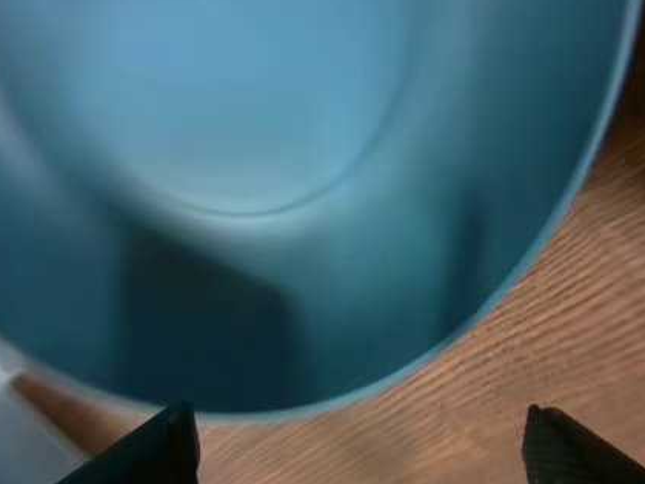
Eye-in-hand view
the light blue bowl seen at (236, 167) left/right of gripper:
left
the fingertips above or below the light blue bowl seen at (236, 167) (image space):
below
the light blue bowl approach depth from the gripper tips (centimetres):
7.9
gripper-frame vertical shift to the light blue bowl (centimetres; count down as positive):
-2.8
